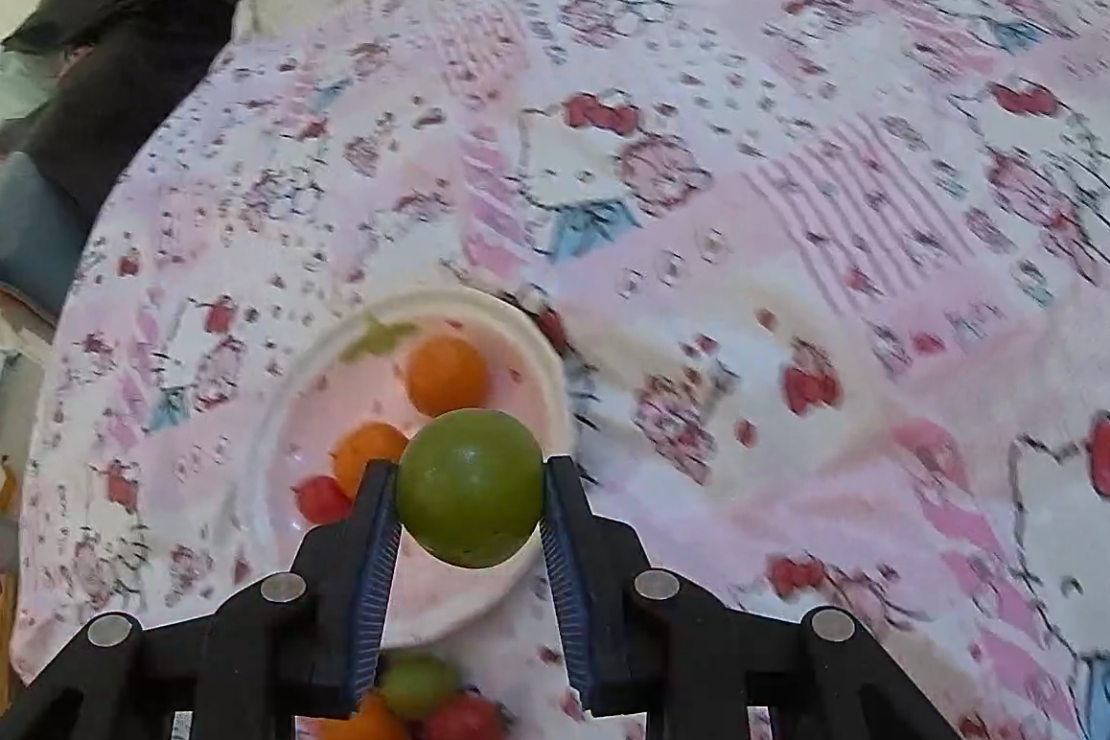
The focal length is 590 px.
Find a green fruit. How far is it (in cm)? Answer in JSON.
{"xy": [470, 477], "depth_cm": 11.4}
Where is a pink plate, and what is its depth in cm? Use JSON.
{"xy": [331, 396], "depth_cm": 35.5}
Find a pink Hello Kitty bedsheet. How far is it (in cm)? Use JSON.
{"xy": [868, 192], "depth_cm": 23.1}
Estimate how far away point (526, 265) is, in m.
0.31
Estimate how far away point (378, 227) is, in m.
0.42
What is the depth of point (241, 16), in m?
0.86
